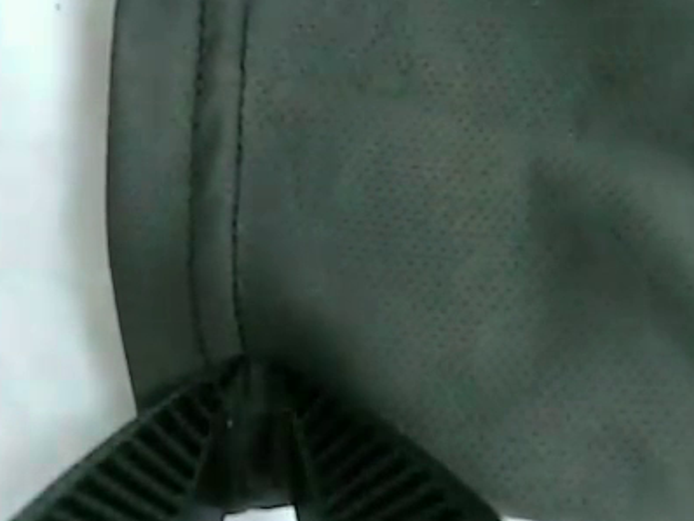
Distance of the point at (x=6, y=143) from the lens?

Depth: 127 mm.

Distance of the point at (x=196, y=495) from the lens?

Depth: 98 mm.

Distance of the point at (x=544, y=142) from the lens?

Depth: 123 mm.

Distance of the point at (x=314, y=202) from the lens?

Depth: 122 mm.

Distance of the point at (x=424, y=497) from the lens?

Depth: 94 mm.

